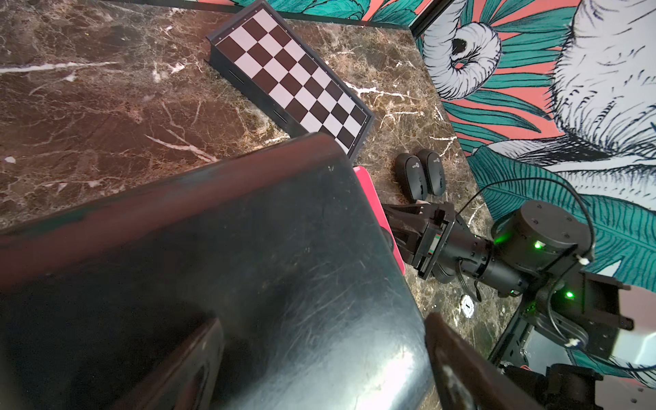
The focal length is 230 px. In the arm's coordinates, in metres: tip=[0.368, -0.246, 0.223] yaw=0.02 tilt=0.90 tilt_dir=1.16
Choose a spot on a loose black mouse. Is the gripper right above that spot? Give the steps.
Loose black mouse: pixel (413, 174)
Where the gripper would land: (300, 320)
Error right in the image ≈ 0.284 m
Error up in the image ≈ 0.192 m
Image right, in the arm's axes = (cos(yaw), sin(yaw)) = (cos(0.02), sin(0.02)) = (1.000, 0.020)
Image up, in the arm's axes = (-sin(yaw), cos(yaw)) = (-0.020, 1.000)
Move = error right × image right + error up × image up = 0.284 × (1.000, 0.020) + 0.192 × (-0.020, 1.000) = (0.280, 0.198) m
New position = tip + move = (0.368, -0.246) + (0.280, 0.198) = (0.648, -0.048) m
Length of the move = √(0.280² + 0.198²) = 0.343 m
Lined up (within 0.02 m)? 0.343 ≥ 0.02, so no
